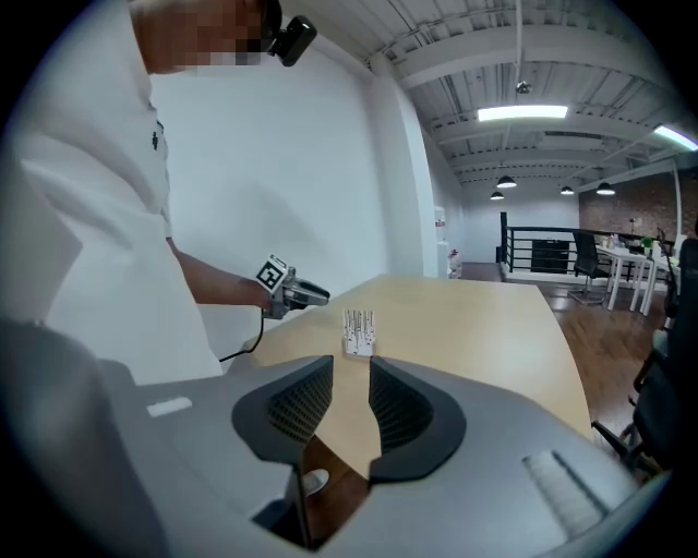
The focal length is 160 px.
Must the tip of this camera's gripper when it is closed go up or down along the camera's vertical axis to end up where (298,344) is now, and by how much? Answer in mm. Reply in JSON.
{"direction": "down", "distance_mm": 176}

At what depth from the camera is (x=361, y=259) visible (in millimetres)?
1077

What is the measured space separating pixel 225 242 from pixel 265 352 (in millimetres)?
420

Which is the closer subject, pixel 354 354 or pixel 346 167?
pixel 354 354

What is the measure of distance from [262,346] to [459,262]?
3.384m

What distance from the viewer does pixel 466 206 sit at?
13.814 feet

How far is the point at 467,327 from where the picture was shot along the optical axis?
0.469 metres

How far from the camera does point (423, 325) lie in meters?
0.537

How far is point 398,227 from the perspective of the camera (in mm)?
1321

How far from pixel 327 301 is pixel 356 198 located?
0.823 m

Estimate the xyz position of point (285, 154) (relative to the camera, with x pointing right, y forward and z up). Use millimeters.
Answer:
(-310, 642, 576)

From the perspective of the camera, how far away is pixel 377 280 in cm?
110.6

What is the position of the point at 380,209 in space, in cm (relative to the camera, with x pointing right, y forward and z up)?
(21.9, 120.7, 51.5)

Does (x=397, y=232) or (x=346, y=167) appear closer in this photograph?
(x=346, y=167)

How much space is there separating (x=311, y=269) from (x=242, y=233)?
353 millimetres

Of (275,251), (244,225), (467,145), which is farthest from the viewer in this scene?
(467,145)

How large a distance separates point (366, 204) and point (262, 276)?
37.18 inches

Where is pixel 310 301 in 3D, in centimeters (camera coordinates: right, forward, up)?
(-10.1, 39.9, -6.0)

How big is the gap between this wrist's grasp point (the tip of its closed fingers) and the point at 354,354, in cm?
36.4

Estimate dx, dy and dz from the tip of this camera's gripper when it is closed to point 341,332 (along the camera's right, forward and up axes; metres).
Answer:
(-0.027, 0.462, -0.145)

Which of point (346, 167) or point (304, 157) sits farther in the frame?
point (346, 167)

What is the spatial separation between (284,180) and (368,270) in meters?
0.744

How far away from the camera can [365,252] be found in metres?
1.105

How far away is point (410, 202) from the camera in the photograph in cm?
120.8

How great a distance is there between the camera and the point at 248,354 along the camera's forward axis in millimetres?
492

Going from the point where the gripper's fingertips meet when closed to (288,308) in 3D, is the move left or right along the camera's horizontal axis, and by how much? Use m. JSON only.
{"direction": "left", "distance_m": 0.156}

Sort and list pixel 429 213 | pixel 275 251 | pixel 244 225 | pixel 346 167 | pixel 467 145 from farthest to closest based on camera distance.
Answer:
1. pixel 467 145
2. pixel 429 213
3. pixel 346 167
4. pixel 275 251
5. pixel 244 225
